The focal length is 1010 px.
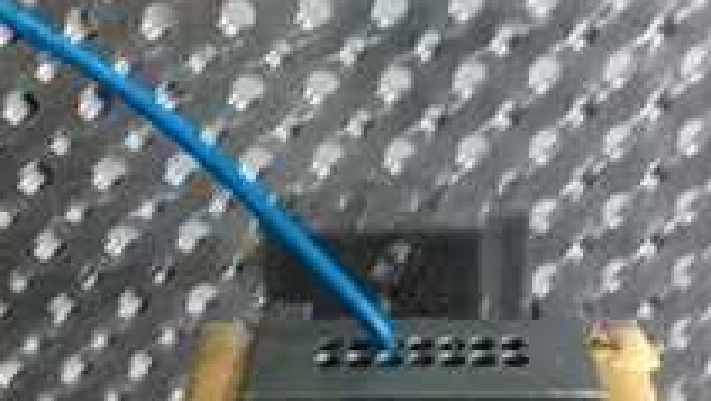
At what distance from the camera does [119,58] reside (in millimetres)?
273

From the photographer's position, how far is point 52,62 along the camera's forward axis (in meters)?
0.28

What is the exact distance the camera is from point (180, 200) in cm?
28.7

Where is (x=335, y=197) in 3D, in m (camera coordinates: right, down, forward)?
(-0.006, -0.001, 0.285)

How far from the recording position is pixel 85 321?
11.85 inches

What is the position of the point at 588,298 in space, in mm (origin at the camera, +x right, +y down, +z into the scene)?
(68, 29, 294)

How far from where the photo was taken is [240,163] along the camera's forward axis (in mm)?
281

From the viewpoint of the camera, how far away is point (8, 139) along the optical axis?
28.3 centimetres

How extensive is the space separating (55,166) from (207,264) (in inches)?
1.94

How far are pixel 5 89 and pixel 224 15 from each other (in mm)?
63

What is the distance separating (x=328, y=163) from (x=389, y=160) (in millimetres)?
17

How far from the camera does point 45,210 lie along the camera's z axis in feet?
0.95

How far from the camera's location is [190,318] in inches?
11.78

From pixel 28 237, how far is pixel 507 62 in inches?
5.62
